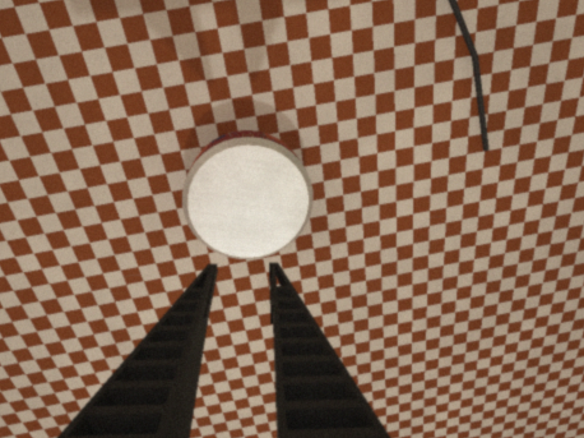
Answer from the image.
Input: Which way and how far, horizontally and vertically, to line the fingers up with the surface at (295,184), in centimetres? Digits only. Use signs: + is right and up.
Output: (2.9, 0.3)
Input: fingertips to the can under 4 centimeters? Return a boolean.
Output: False
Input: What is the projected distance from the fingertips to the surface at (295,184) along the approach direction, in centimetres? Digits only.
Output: 7.8
